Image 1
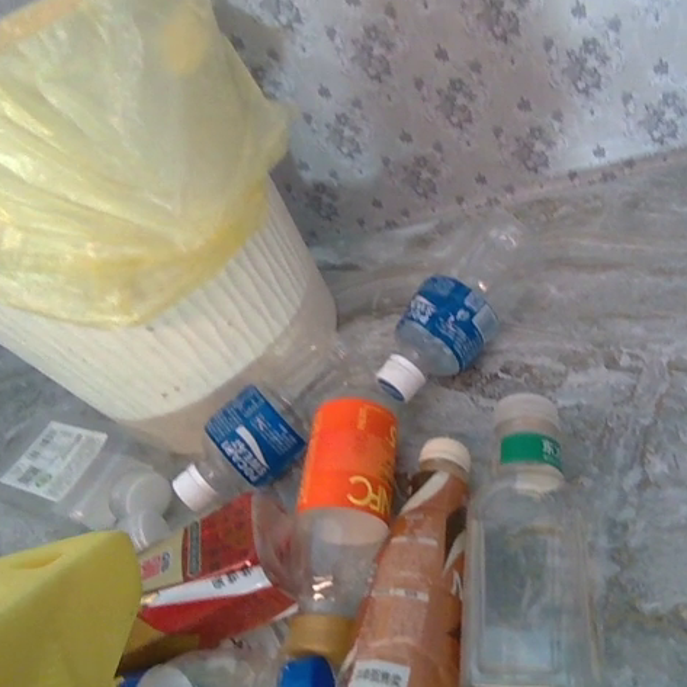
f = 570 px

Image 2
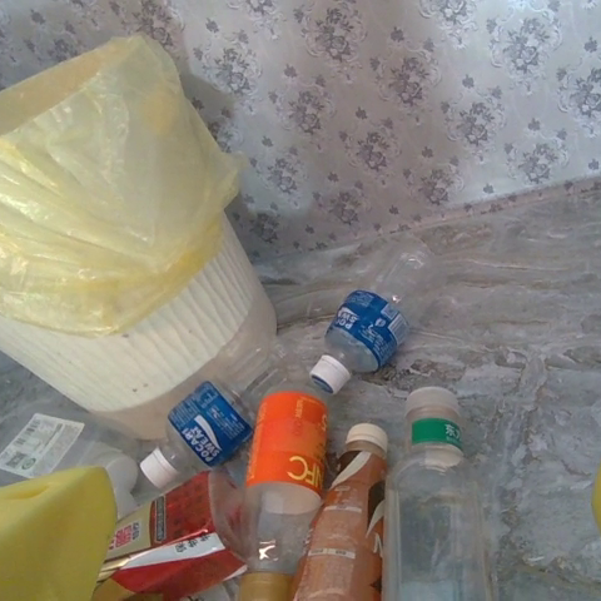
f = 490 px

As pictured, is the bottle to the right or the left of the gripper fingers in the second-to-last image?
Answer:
right
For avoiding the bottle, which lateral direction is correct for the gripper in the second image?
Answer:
left
